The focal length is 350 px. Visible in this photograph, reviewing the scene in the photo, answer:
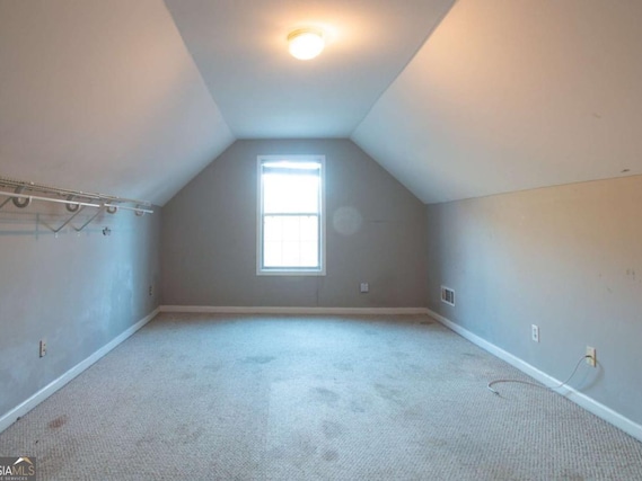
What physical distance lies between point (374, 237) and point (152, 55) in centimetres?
324

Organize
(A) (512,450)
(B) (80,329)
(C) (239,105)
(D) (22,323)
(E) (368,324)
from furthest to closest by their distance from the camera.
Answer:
(E) (368,324)
(C) (239,105)
(B) (80,329)
(D) (22,323)
(A) (512,450)

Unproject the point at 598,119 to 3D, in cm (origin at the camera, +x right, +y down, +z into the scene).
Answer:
(139, -60, 172)

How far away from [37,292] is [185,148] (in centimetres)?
187

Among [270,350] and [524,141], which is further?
[270,350]

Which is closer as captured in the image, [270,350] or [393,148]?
[270,350]

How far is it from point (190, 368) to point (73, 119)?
6.46 feet

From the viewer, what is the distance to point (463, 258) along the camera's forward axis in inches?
146

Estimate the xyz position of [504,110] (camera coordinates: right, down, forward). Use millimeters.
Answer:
(1137, -802, 2133)

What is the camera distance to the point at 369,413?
2163mm

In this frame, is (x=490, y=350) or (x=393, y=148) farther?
(x=393, y=148)

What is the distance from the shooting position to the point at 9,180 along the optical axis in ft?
6.34

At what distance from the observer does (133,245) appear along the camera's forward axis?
383 centimetres

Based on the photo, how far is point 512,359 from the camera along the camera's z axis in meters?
2.88

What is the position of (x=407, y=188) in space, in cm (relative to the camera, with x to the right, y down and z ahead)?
(116, -69, 462)

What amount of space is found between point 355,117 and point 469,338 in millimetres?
2608

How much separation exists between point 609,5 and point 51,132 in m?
2.66

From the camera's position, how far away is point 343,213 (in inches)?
182

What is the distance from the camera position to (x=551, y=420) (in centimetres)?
205

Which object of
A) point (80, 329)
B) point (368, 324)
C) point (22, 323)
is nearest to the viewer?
point (22, 323)

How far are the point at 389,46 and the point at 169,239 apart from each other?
361cm

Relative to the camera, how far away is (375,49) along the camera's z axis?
2292 mm

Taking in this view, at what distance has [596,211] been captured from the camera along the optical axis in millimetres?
2109
